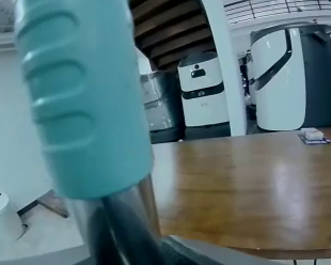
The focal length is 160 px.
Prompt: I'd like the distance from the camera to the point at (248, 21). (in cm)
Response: Depth: 515.4 cm.

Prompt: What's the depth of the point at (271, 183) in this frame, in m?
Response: It's about 0.351 m away.

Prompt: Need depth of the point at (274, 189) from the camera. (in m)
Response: It's 0.327 m away.

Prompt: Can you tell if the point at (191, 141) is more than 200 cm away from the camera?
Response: nope

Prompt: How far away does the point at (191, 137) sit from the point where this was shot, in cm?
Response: Looks like 200.5 cm.

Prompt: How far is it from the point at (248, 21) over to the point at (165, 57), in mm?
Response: It's about 4571 mm.

